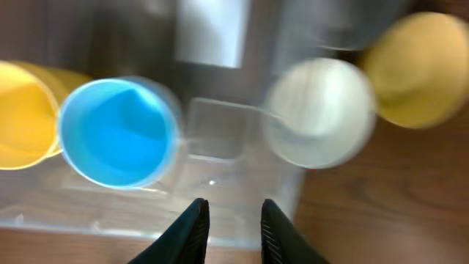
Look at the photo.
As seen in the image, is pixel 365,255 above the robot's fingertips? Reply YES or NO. NO.
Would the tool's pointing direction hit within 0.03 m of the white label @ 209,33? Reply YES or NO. NO.
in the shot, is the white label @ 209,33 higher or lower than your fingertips The white label @ 209,33 is higher in the shot.
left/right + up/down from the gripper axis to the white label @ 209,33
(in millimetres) You'd move 28 mm to the left and 60 mm up.
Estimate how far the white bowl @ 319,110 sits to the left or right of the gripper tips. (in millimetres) About 109 mm to the right.
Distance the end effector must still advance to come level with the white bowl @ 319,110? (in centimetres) That'd be 21 cm.
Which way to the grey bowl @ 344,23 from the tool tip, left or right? The answer is right.
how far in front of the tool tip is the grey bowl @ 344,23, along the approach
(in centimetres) Still 24 cm.
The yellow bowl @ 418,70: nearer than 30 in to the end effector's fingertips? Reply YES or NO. YES.
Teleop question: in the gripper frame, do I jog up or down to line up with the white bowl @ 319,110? In gripper coordinates, pointing straight at the white bowl @ 319,110 requires the gripper to move down.
